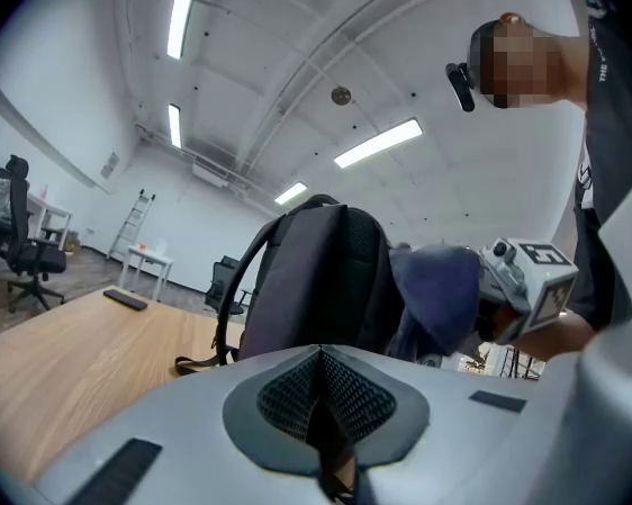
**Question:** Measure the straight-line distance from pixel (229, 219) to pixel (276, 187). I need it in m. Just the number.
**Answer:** 1.60

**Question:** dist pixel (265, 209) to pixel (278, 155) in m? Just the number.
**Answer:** 1.51

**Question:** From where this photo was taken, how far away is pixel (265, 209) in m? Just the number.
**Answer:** 4.61

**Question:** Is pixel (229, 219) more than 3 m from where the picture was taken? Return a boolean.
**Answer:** True

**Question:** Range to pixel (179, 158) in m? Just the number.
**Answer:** 3.58

